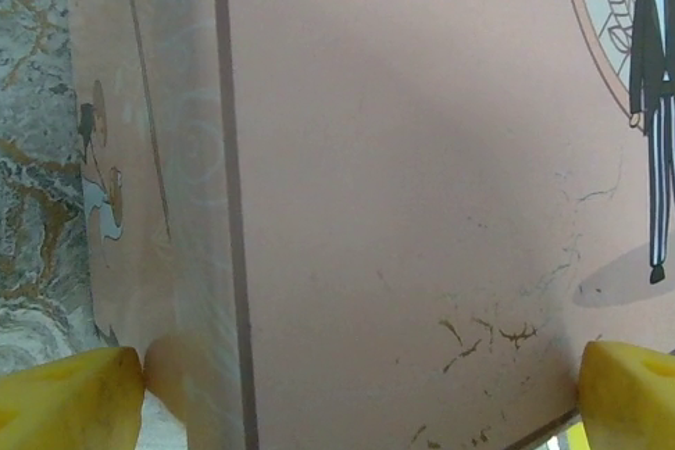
The gripper is lined up with the pink tin near (385, 114) once it moves 0.4 cm right and 4.6 cm up.
